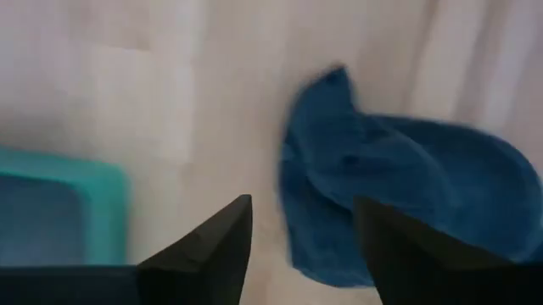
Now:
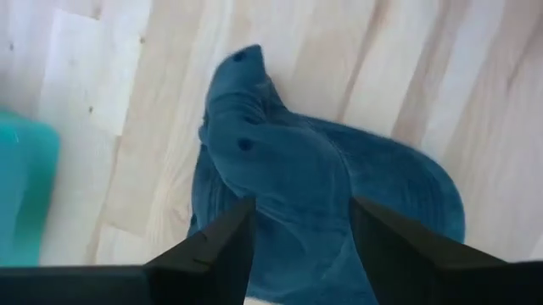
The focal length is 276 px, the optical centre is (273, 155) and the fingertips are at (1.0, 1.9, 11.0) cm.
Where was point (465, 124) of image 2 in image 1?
[518, 99]
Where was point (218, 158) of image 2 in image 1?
[321, 176]
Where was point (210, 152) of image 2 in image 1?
[310, 170]
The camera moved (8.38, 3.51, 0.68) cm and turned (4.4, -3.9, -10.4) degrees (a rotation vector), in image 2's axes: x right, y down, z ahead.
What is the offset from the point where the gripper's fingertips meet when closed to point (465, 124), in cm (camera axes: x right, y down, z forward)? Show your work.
Match in image 1: (518, 99)
Lens distortion: small
Corrected for the turn = (518, 99) rotated by (-4.4, 3.9, 10.4) degrees = (557, 167)
Disparity in x = 557 − 465 = 92 px
Pixels from centre = 557 − 273 = 284 px
Depth = (focal length × move right − pixels from centre × move ahead) / disparity = (276 × 8.38 − 284 × 0.68) / 92 = (2312.88 − 193.12) / 92 = 2119.76 / 92 = 23.0 cm
Right of the camera ≈ 16.2 cm
Down from the camera ≈ -2.6 cm
Offset = (right, down, depth) − fingertips = (16.2, -2.6, 23.0) − (1.0, 1.9, 11.0) = (15.2, -4.5, 12.0) cm
Between the fingers? no
